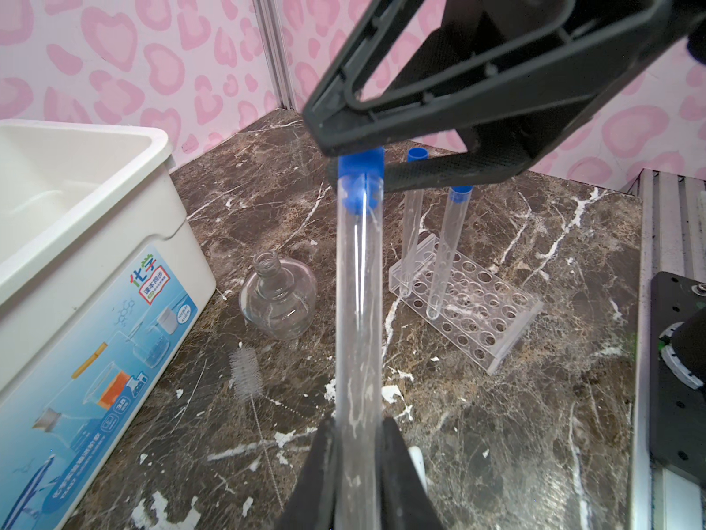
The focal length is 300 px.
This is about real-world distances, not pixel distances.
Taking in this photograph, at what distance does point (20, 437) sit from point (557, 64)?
0.314 meters

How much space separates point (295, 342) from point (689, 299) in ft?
1.320

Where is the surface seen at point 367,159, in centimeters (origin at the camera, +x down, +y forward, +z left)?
(-3.2, 9.6, -0.5)

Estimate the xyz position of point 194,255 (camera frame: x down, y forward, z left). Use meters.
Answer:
(-0.009, 0.311, 0.164)

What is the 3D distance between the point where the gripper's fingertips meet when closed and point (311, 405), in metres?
0.196

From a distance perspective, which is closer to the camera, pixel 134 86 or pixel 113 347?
pixel 113 347

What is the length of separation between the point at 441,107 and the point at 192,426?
31.0 centimetres

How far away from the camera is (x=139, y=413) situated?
0.282 meters

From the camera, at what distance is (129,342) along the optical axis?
0.822 ft

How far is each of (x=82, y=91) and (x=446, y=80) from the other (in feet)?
1.966

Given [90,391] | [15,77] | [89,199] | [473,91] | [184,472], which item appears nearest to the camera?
[473,91]

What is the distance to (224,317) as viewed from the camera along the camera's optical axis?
0.341 m

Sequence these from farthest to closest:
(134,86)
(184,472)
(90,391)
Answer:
(134,86) > (184,472) > (90,391)

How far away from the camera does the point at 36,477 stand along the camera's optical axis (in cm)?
20.0

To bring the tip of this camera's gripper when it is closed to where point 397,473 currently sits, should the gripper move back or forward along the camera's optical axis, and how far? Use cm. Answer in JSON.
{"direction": "back", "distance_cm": 2.5}

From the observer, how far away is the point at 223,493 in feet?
0.777

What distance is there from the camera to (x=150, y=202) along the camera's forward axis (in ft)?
0.810

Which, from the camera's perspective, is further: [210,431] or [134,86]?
[134,86]

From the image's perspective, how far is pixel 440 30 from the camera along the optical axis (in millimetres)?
127

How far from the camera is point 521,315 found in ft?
0.916

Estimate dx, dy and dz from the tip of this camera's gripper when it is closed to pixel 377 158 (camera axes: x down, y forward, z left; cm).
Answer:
(-8.3, 0.3, -0.7)

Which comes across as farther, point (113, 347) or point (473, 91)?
point (113, 347)

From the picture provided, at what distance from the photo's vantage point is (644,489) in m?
0.216

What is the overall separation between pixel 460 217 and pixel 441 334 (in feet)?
0.444

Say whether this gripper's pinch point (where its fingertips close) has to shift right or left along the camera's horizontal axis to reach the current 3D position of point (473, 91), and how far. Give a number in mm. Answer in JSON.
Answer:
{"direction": "right", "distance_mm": 29}

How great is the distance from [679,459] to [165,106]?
781 mm

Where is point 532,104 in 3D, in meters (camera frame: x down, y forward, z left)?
(-0.039, 0.076, -0.047)
